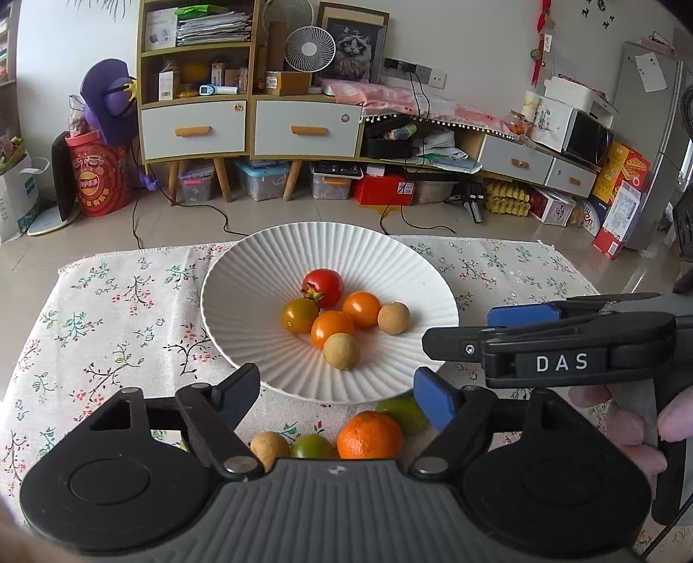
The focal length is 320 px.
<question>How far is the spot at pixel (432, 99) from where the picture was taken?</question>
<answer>102.4 centimetres</answer>
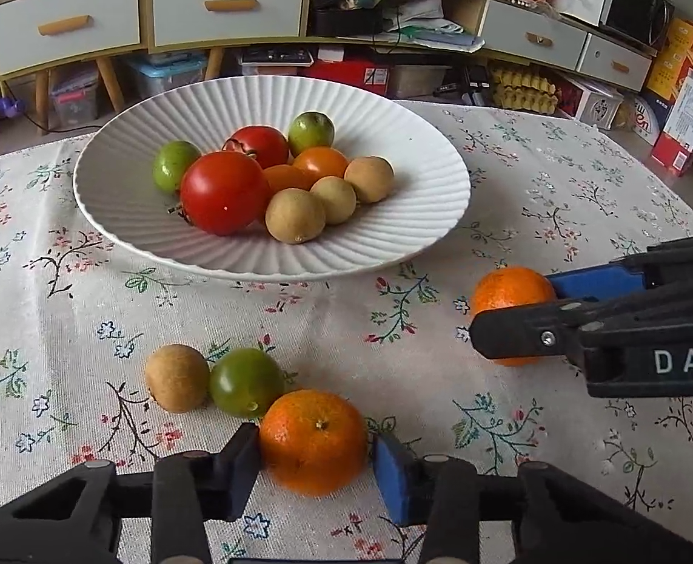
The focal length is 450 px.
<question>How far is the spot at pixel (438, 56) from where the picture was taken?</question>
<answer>120.2 centimetres</answer>
